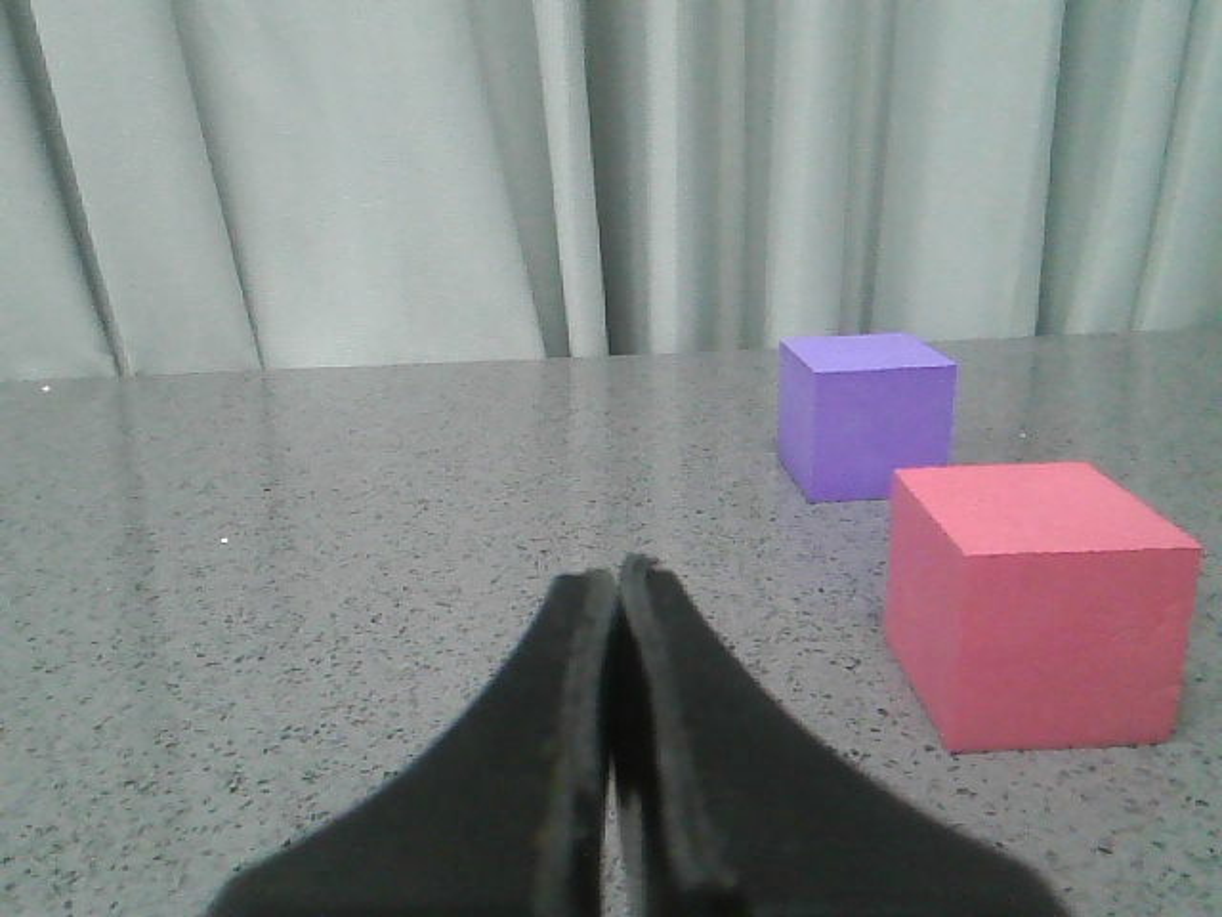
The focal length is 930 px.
<question>Would you mind estimating how wide the purple cube @ (867, 400) is?
Options: 0.122 m | 0.078 m</question>
<answer>0.078 m</answer>
<question>Find the depth of the purple cube @ (867, 400).
Options: 0.394 m | 0.678 m</question>
<answer>0.394 m</answer>
<question>The purple cube @ (867, 400) from the pinkish-red block @ (1041, 591), distance?
Options: 0.025 m | 0.166 m | 0.047 m | 0.089 m</question>
<answer>0.166 m</answer>
